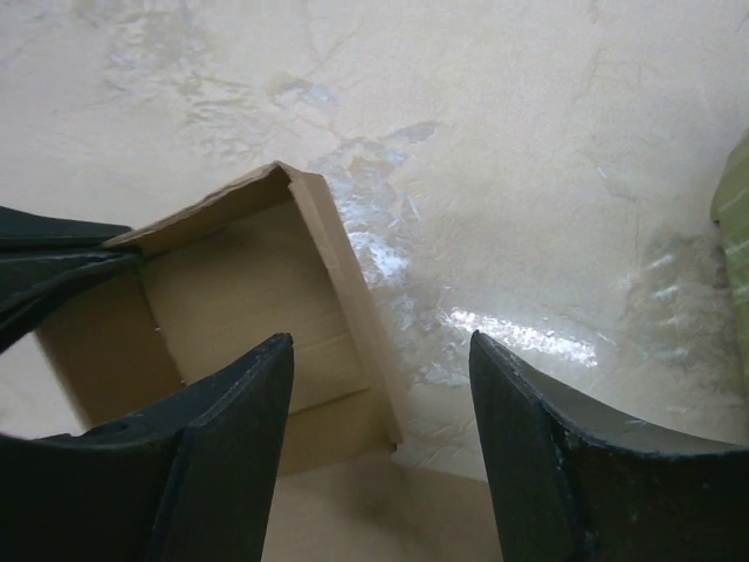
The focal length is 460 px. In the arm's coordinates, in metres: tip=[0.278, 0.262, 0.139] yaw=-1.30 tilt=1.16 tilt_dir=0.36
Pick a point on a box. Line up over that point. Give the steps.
Box: pixel (255, 262)
Where the gripper would land: (384, 347)
Offset right in the image ≈ -0.067 m
Offset up in the image ≈ 0.044 m
Image right, in the arm's axes = (cos(yaw), sin(yaw)) = (cos(-1.30), sin(-1.30)) = (0.267, -0.964)
Image up, in the arm's axes = (-sin(yaw), cos(yaw)) = (0.964, 0.267)
Move = offset right × image right + offset up × image up = -0.067 × (0.267, -0.964) + 0.044 × (0.964, 0.267) = (0.025, 0.076) m
Goal = tip + move = (0.278, 0.262) + (0.025, 0.076) = (0.303, 0.338) m
Length of the move = √(0.025² + 0.076²) = 0.080 m
Lined up already (within 0.02 m)? 0.080 ≥ 0.02, so no
